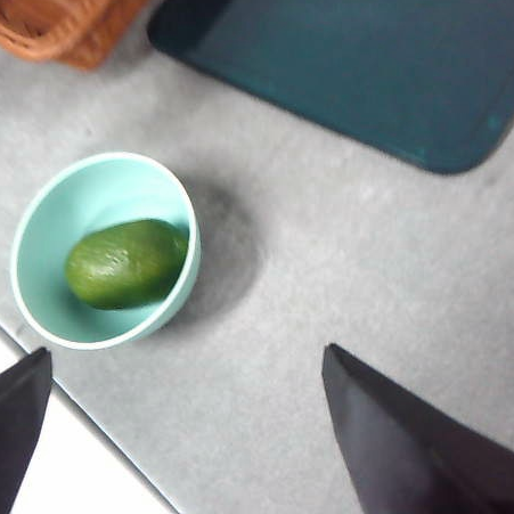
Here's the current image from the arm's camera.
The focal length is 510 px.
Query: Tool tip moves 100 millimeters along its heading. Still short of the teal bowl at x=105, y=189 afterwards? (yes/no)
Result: yes
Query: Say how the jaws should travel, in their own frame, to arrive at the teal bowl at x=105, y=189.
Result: 56 millimeters left, 22 millimeters down, 232 millimeters forward
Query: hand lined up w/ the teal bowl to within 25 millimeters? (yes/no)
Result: no
